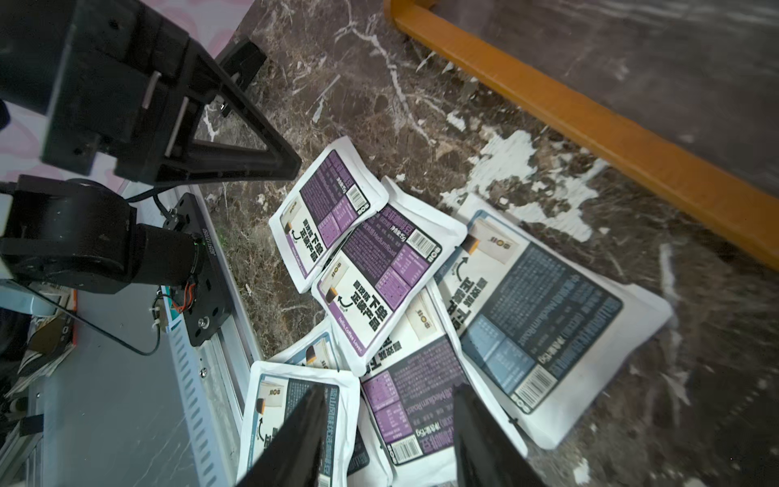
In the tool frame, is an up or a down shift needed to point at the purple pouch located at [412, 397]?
down
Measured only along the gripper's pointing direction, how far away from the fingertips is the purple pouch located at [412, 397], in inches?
approx. 2.3in
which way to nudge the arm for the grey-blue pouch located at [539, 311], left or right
right
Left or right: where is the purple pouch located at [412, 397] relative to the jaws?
right
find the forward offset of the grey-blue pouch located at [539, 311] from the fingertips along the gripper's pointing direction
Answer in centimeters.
approx. 6.6cm
